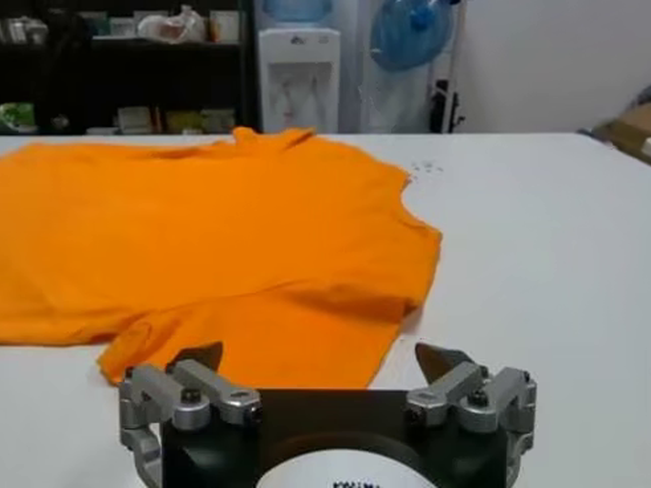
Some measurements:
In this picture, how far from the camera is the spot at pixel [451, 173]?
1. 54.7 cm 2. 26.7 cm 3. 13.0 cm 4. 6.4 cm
1. 54.7 cm
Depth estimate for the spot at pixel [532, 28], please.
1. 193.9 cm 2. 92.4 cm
1. 193.9 cm
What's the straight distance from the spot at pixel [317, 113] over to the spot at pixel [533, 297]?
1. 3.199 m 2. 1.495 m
2. 1.495 m
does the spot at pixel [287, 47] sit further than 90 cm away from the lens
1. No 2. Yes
2. Yes
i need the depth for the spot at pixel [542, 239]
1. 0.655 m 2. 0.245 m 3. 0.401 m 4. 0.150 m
3. 0.401 m
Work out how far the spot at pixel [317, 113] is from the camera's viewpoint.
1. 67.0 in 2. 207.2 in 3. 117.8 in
1. 67.0 in
